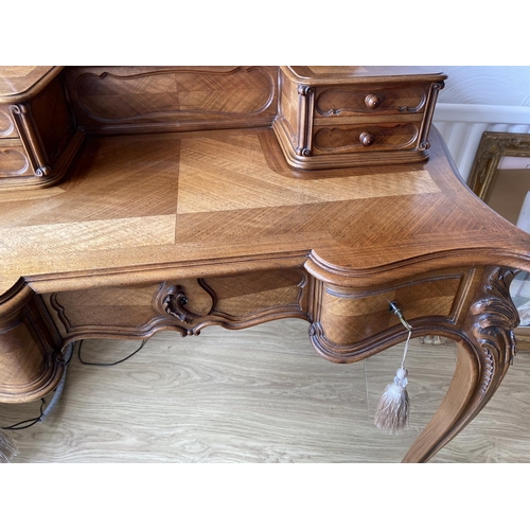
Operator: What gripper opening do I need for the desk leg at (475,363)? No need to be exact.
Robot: 8 cm
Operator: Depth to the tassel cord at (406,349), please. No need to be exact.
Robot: 99 cm
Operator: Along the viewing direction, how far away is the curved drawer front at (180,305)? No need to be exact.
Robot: 98 cm
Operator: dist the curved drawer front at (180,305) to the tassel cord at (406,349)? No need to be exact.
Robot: 34 cm
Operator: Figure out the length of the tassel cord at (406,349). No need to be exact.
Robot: 7 cm
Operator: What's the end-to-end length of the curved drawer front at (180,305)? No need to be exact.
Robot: 38 cm
